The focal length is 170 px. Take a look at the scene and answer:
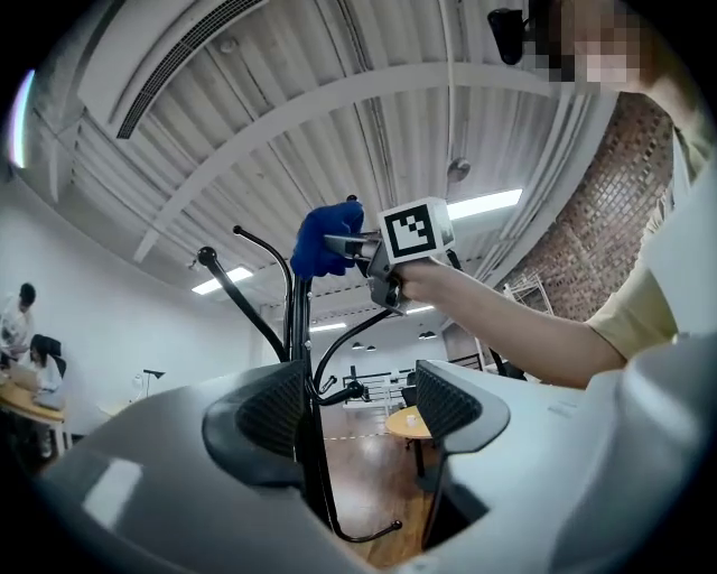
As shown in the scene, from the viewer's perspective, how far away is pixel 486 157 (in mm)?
1267

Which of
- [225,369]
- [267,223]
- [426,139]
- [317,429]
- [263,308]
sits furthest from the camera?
[263,308]

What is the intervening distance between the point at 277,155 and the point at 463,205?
1.57 m

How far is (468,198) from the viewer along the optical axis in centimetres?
109.9

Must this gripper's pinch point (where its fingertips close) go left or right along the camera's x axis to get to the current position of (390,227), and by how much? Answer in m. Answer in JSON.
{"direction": "right", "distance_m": 0.028}

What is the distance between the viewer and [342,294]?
12.304ft

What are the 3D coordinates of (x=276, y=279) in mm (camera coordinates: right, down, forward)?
(-1281, -43, 2438)

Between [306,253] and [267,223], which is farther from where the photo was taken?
[267,223]

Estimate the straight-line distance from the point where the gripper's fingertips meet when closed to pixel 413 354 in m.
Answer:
4.91

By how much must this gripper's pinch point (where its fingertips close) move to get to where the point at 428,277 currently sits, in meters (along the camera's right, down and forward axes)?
(0.077, -0.060, 0.092)

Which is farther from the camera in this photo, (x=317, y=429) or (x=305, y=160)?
(x=305, y=160)

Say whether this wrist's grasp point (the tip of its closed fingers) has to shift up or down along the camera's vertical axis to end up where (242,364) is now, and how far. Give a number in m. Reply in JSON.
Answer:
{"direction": "down", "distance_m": 1.720}

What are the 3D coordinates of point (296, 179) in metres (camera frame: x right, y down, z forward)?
(-0.593, -0.959, 1.388)

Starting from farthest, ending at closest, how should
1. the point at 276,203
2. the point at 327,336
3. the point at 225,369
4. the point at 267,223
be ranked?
1. the point at 327,336
2. the point at 225,369
3. the point at 267,223
4. the point at 276,203

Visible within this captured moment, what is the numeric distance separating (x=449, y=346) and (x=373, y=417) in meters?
2.79

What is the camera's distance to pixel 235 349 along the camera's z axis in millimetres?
2965

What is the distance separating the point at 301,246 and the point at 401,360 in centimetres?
483.1

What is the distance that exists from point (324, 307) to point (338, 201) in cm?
259.8

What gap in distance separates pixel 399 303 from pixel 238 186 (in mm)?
1889

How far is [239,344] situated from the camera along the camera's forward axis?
307.8 centimetres

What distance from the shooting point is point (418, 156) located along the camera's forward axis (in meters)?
1.30

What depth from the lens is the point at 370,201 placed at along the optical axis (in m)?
1.74

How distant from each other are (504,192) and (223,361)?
469.5 centimetres

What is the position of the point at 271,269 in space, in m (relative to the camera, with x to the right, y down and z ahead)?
(-1.402, -0.206, 2.514)

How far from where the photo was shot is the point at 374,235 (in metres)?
0.23

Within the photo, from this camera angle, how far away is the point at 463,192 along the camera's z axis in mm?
1695

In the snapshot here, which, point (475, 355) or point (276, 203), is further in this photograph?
point (475, 355)
